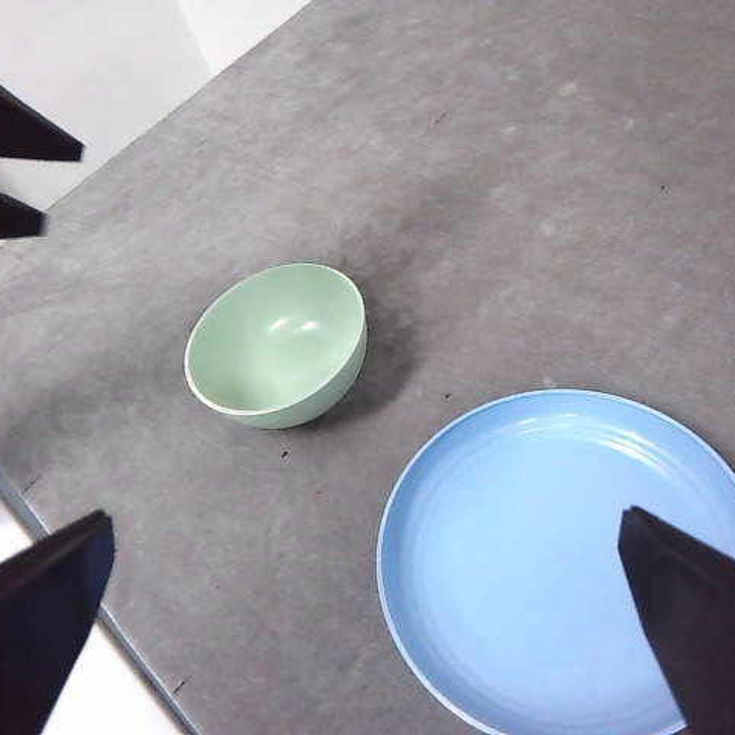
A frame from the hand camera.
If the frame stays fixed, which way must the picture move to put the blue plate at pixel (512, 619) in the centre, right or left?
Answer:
left
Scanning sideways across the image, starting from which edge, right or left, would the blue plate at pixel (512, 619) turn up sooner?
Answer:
right
